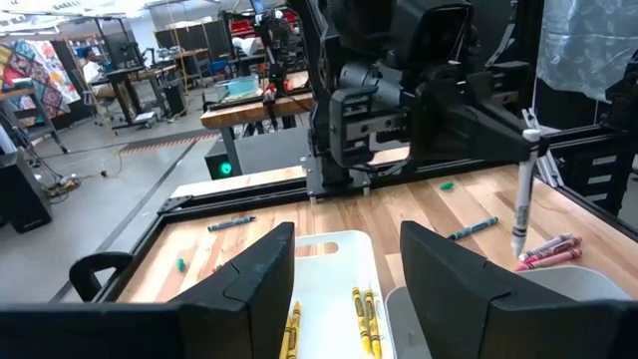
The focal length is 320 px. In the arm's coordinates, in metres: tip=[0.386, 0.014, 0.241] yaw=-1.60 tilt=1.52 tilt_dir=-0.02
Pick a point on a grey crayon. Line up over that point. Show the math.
Grey crayon: pixel (522, 190)
Spot straight below the gripper: below the image
Error right in the image ~ 0.112 m
Error up in the image ~ 0.093 m
Image right, in the arm's axes = (cos(yaw), sin(yaw)) = (cos(-1.60), sin(-1.60)) = (-0.029, -1.000)
Image up, in the arm's axes = (-sin(yaw), cos(yaw)) = (1.000, -0.029)
Move = error right * image right + error up * image up = 0.112 * (-0.029, -1.000) + 0.093 * (1.000, -0.029) = (0.090, -0.115) m
New position = tip + move = (0.386, 0.014) + (0.090, -0.115) = (0.476, -0.101) m
Distance to move = sqrt(0.090**2 + (-0.115)**2) = 0.146 m
Lined up before the move (within 0.02 m)? 0.146 >= 0.02, so no
